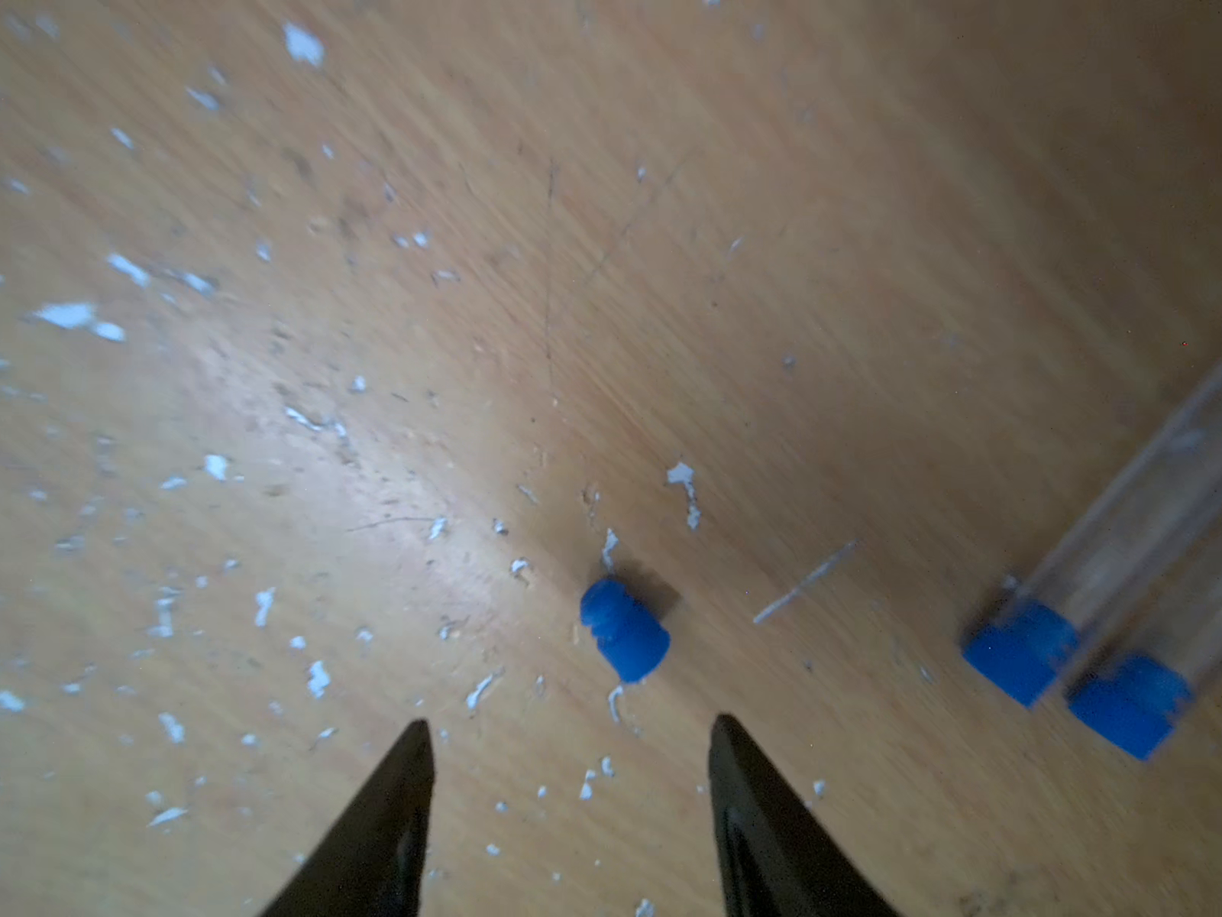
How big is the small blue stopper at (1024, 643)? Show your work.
Actual span ~ 2.0 cm
Edges: (994, 682), (1052, 610)
Span in the image = sqrt((1052 - 994)**2 + (682 - 610)**2) = 92 px
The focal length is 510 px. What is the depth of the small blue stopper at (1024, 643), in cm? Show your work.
Depth = focal length * actual span / span in the image = 510 * 2.0 / 92 = 11.1 cm
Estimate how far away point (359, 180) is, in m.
0.110
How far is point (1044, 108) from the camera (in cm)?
9.9
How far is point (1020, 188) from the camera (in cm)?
10.3
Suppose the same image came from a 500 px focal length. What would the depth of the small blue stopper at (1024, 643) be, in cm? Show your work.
Depth = focal length * actual span / span in the image = 500 * 2.0 / 92 = 10.9 cm
